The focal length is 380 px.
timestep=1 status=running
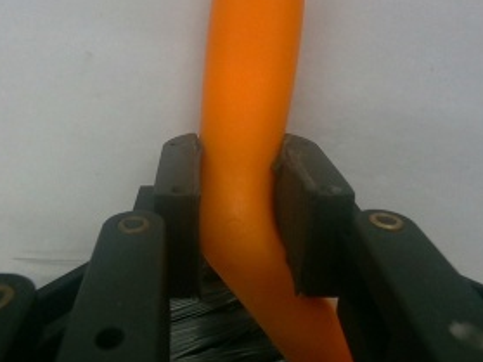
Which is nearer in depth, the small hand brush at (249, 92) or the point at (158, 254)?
point at (158, 254)

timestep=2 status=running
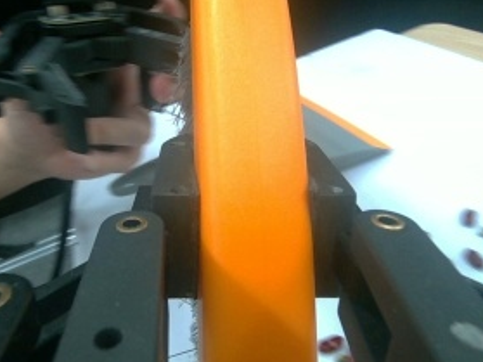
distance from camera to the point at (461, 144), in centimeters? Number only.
35.5

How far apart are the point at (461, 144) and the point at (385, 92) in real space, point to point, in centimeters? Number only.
11.9

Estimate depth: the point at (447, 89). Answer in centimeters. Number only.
42.9

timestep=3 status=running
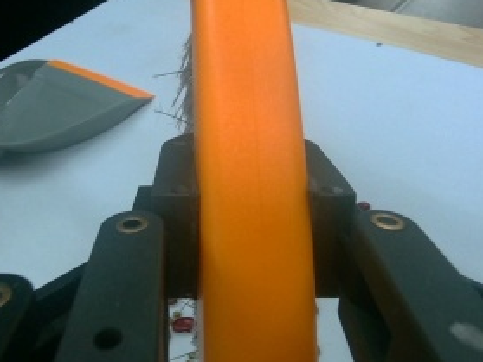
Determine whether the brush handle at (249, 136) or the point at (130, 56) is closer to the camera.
brush handle at (249, 136)

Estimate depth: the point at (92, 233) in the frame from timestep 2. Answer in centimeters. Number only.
35.6

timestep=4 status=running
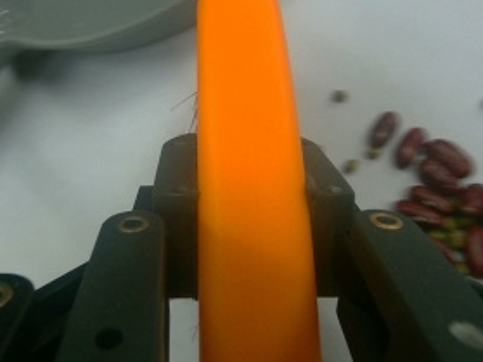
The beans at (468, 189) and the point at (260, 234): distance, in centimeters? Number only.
9.9

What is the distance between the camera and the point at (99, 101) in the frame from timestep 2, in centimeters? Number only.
23.2

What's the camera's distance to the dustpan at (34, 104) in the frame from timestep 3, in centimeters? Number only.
39.0

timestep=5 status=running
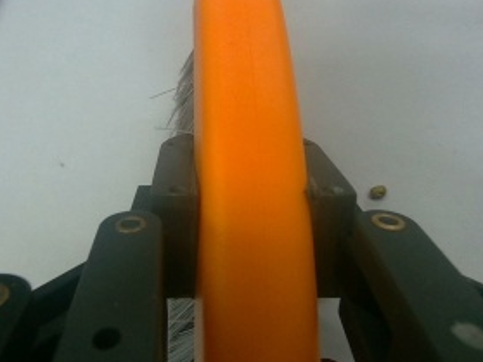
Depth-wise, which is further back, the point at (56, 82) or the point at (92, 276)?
point at (56, 82)

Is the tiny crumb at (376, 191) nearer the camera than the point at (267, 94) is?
no

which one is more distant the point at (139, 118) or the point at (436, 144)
point at (139, 118)

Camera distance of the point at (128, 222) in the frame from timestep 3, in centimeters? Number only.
7.3

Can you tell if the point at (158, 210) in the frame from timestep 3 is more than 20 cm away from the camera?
no

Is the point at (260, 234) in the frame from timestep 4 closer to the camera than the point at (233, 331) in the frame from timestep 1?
yes

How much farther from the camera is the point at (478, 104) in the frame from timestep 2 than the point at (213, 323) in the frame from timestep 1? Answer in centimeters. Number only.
30.4

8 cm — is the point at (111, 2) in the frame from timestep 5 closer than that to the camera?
no

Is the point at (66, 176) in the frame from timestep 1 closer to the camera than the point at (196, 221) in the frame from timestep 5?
no

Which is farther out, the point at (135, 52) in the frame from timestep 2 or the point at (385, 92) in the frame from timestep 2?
point at (385, 92) in the frame from timestep 2

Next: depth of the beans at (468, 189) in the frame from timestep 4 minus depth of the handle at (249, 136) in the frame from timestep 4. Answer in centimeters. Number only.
6.3

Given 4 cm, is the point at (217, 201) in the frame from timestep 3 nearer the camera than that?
no

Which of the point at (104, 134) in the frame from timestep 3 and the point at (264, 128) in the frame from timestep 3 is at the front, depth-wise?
point at (264, 128) in the frame from timestep 3

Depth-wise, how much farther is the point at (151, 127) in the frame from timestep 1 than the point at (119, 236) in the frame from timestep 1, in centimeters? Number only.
4.6

